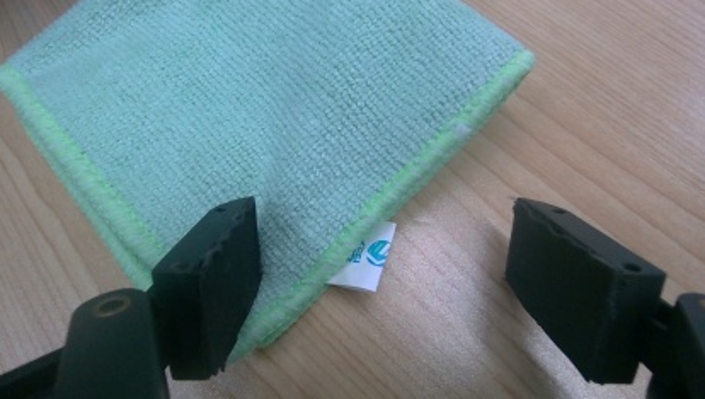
Tell me the distance from the viewpoint to the spot at (598, 115). A rough figure will do.
Answer: around 12 cm
Say how far the spot at (458, 48) is from the spot at (407, 135). A rough figure will do.
Answer: around 3 cm
What distance is there between the spot at (559, 355) and the spot at (65, 190)? A rough figure will do.
Answer: around 16 cm
Please compute the straight-line distance between the spot at (573, 31) and the spot at (598, 115). A rough figure will do.
Answer: around 4 cm
How far off is the spot at (319, 181) from whoever took this picture? A rough figure will do.
Answer: around 11 cm
What is the distance between the camera and the spot at (573, 31)? A rough figure will do.
Answer: around 14 cm
